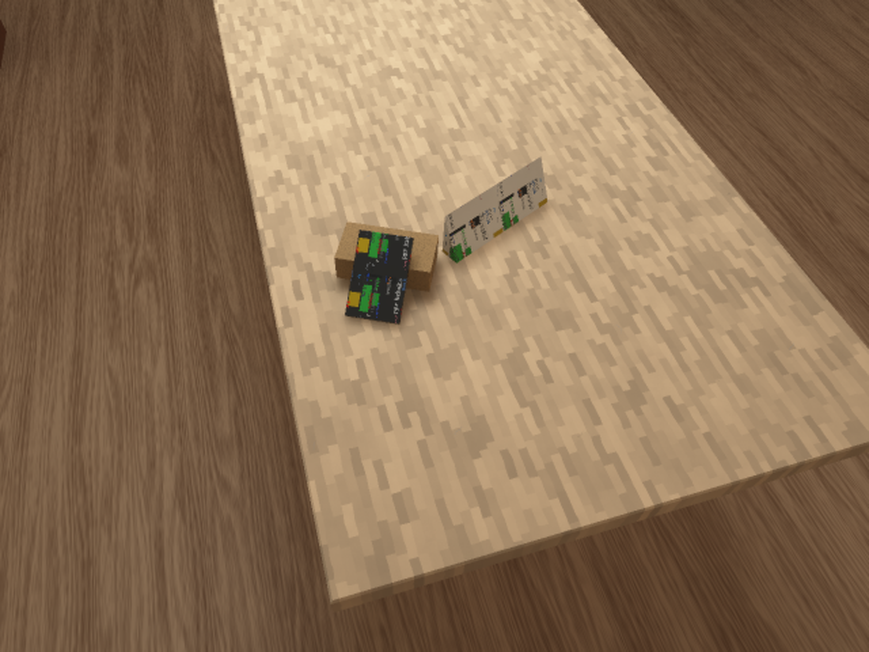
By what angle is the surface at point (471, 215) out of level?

67°.

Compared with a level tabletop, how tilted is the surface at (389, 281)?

33°.

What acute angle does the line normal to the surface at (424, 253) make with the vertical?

0°.

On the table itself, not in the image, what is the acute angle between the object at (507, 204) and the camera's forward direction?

44°.

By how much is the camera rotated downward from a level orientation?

53°.

